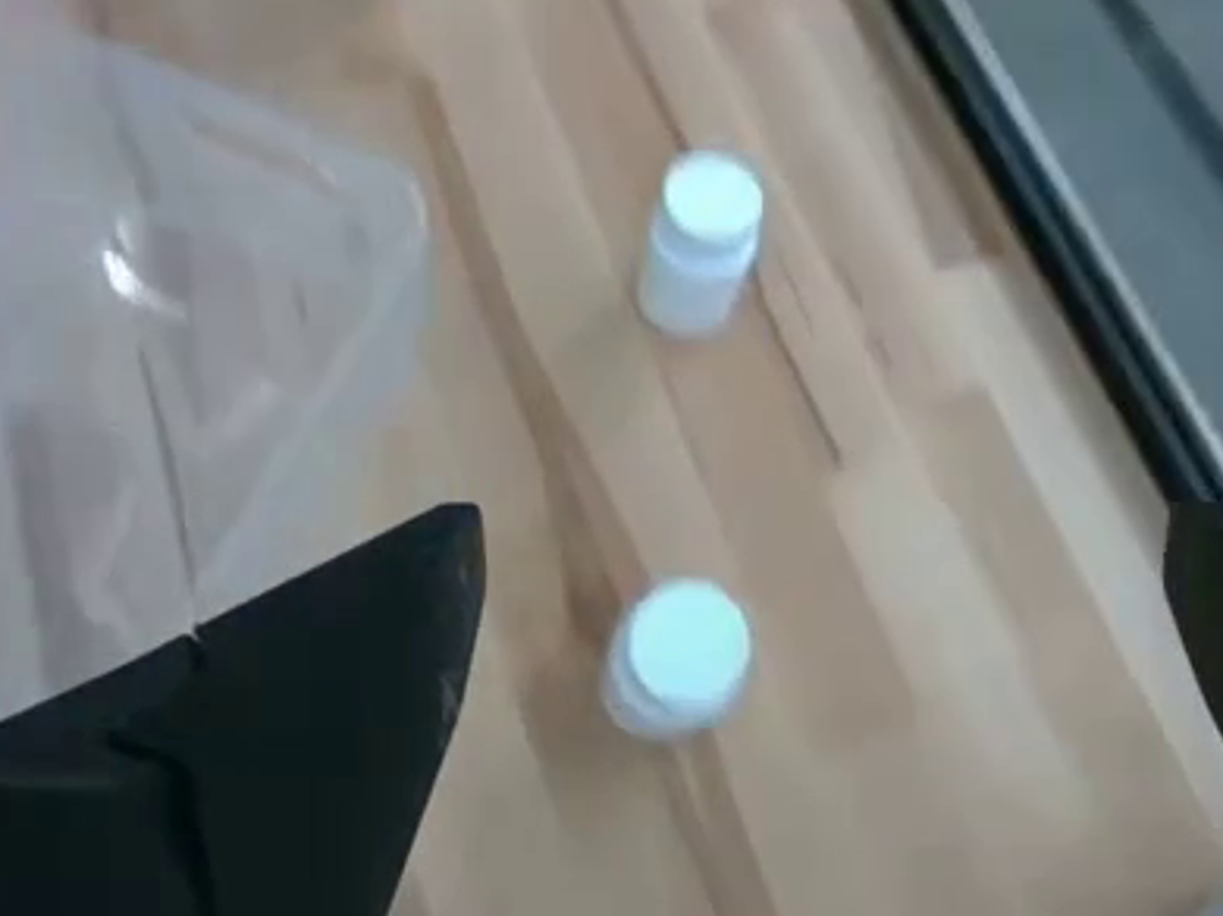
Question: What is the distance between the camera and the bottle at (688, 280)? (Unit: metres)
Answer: Approximately 0.377 metres.

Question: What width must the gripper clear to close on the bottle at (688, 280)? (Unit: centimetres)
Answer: Approximately 3.8 centimetres.

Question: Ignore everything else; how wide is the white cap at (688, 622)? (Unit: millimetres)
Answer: Approximately 37 millimetres.

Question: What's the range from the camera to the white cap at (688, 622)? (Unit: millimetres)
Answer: Approximately 296 millimetres.

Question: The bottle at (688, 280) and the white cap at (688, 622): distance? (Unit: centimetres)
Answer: Approximately 13.4 centimetres.

